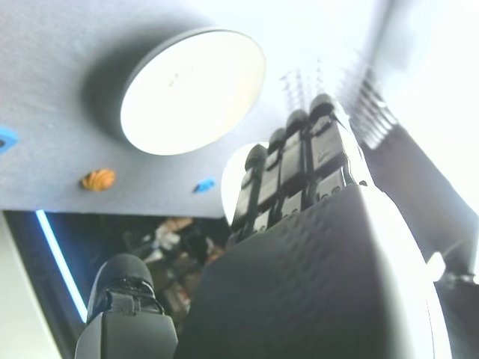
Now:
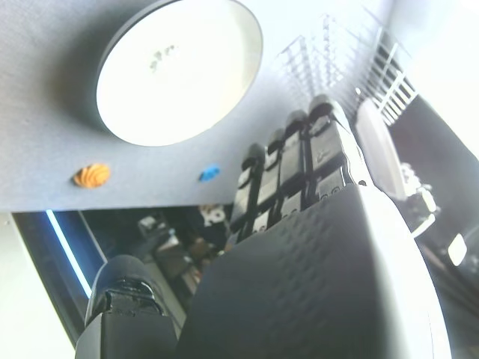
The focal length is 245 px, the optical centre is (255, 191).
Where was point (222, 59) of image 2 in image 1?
[230, 82]
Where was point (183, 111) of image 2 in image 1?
[191, 125]
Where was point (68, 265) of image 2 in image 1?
[57, 271]
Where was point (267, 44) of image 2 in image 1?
[268, 72]
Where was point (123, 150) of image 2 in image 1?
[131, 158]
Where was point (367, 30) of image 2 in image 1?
[354, 65]
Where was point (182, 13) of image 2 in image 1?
[200, 42]
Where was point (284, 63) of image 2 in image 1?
[281, 89]
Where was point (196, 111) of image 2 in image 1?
[202, 126]
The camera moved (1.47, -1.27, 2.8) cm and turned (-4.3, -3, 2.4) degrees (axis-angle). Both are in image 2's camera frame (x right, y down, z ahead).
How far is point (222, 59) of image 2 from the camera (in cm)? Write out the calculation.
Match in image 1: (230, 82)
Lens distortion: small
With the camera's turn undone = (230, 82) rotated by (4.3, 3, -2.4) degrees = (237, 61)
Parallax in x = 237 − 222 = 15 px
Pixels from centre = 237 − 255 = -18 px
Depth = (focal length × move right − pixels from centre × move ahead) / parallax = (245 × 1.47 − (-18) × 2.8) / 15 = (360.15 − (-50.4)) / 15 = 410.55 / 15 = 27.4 cm
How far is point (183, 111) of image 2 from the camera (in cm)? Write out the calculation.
Match in image 1: (191, 125)
Lens distortion: small
With the camera's turn undone = (191, 125) rotated by (4.3, 3, -2.4) degrees = (200, 108)
Parallax in x = 200 − 183 = 17 px
Pixels from centre = 200 − 255 = -55 px
Depth = (focal length × move right − pixels from centre × move ahead) / parallax = (245 × 1.47 − (-55) × 2.8) / 17 = (360.15 − (-154)) / 17 = 514.15 / 17 = 30.2 cm
